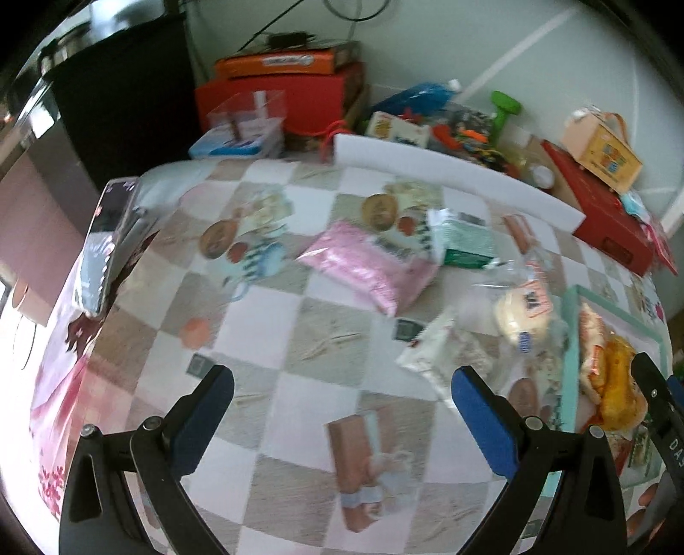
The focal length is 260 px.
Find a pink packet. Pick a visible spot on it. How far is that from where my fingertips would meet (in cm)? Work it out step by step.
Where the fingertips would meet: pixel (340, 362), depth ≈ 13.1 cm
Pink packet: pixel (393, 274), depth ≈ 19.8 cm
Forward = object depth − fingertip depth = 19.8 − 13.1 = 6.7 cm
Right of the fingertips ≈ 4.0 cm
Down from the fingertips ≈ -4.9 cm
Total distance = √(forward² + right² + down²) = √(6.7² + 4.0² + (-4.9)²) = 9.2 cm
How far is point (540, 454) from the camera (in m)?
0.048
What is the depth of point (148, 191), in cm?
29.9
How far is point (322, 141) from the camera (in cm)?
43.2
